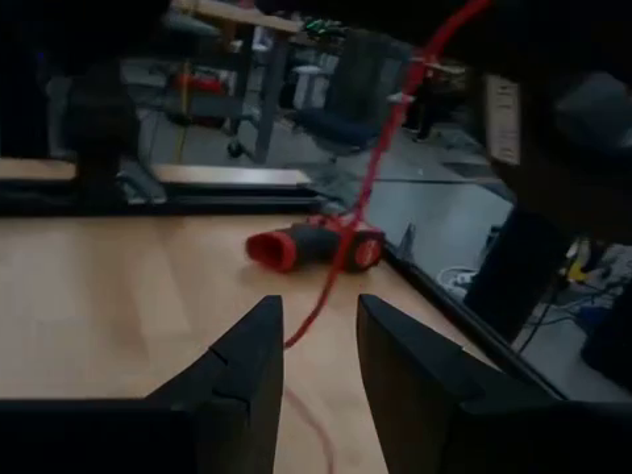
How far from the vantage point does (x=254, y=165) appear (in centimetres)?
295.3

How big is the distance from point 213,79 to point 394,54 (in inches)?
54.35

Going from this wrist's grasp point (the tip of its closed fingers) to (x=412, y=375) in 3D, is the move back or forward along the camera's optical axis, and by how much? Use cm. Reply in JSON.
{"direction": "back", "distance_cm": 4.0}

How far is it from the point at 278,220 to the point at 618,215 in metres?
0.546

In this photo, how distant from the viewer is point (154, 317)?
393mm

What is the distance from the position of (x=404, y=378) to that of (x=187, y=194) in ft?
1.886

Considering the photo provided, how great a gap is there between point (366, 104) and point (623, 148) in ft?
9.617

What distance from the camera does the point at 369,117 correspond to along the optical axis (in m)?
2.891

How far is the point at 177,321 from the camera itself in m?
0.397

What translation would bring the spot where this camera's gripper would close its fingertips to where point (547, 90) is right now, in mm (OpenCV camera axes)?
(57, -56, 3)

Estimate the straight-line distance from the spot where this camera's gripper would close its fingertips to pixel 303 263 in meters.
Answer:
0.424

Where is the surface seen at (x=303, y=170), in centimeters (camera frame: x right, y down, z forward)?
(-9.6, -47.0, 303.0)

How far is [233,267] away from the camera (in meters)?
0.501

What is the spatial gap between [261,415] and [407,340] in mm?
29

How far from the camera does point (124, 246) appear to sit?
47.9 cm

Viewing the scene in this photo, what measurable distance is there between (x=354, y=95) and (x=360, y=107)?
93 mm

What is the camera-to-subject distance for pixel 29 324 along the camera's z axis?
345 mm

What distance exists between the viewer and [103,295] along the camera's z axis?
400 mm

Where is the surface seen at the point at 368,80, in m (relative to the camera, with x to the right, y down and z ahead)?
(0.340, -1.045, 2.897)

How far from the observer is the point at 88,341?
0.346 meters

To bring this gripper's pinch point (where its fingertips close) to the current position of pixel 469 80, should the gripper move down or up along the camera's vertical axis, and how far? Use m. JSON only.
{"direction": "up", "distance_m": 0.063}

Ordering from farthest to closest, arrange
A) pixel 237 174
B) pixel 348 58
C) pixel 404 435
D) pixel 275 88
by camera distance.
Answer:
pixel 348 58
pixel 275 88
pixel 237 174
pixel 404 435

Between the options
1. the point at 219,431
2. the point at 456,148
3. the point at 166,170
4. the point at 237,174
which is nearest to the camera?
the point at 219,431

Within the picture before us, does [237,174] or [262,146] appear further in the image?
[262,146]

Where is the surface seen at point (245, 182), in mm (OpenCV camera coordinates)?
(-122, -94, 725)

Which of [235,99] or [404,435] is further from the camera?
[235,99]

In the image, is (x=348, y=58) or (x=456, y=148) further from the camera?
(x=456, y=148)
